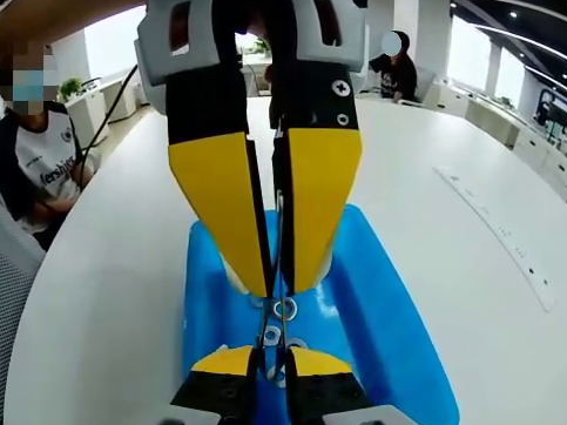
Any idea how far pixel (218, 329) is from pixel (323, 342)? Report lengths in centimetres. 7 cm
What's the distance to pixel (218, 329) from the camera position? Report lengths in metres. 0.15 m
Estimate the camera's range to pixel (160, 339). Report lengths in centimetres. 14 cm
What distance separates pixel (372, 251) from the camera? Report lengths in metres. 0.15 m
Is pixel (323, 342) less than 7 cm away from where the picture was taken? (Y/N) N
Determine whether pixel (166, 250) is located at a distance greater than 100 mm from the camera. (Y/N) Y
